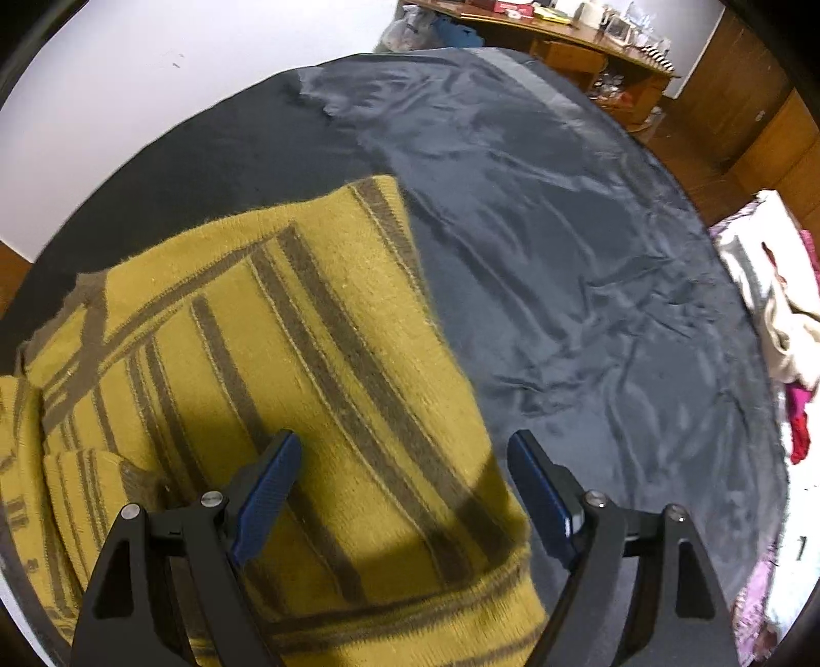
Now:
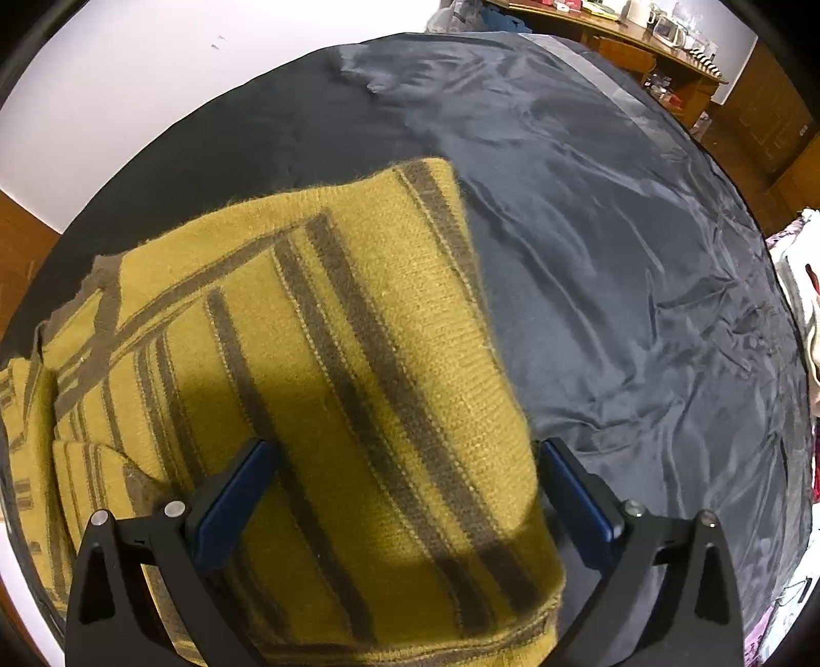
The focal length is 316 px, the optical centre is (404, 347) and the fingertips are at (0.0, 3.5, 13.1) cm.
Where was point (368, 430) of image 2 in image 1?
[338, 398]
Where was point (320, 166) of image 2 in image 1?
[282, 184]
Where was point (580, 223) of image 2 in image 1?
[513, 220]
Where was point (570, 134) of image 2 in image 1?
[505, 142]
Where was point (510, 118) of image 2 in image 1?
[451, 132]
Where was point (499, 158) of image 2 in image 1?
[440, 169]
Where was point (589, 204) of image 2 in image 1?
[521, 203]
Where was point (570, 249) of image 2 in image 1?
[502, 242]
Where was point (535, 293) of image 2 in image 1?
[472, 281]
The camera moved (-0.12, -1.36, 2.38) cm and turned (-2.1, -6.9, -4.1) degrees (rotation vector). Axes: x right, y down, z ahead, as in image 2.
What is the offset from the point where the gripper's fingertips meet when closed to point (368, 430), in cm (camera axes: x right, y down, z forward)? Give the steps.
In image 1: (338, 398)
Lens distortion: small
With the camera's turn undone = (338, 398) rotated by (2.1, 6.9, 4.1) degrees = (374, 382)
Disparity in y = 382 - 430 = -48 px
Pixels from centre = 382 - 347 = 35 px
Depth = (focal length × move down - pixels from centre × move ahead) / disparity = (316 × (-1.36) - 35 × 2.38) / (-48) = (-429.76 - 83.3) / (-48) = -513.06 / (-48) = 10.7 cm
Right of the camera = (x - centre x) × depth / focal length = (368 - 404) × 10.7 / 316 = -1.2 cm
Down from the camera = (y - centre y) × depth / focal length = (430 - 347) × 10.7 / 316 = 2.8 cm
From the fingertips = (right, down, depth) - fingertips = (-1.2, 2.8, 10.7) - (0.0, 3.5, 13.1) = (-1.2, -0.7, -2.4) cm
Between the fingers? maybe
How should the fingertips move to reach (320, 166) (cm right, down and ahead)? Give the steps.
In image 1: (282, 184)
Lens distortion: too large to triangulate
Depth by eye ≈ 16.3 cm
Right of the camera ≈ -5.1 cm
Down from the camera ≈ -10.9 cm
From the fingertips = (right, down, depth) - fingertips = (-5.1, -10.9, 16.3) - (0.0, 3.5, 13.1) = (-5.1, -14.4, 3.2) cm
Between the fingers? no
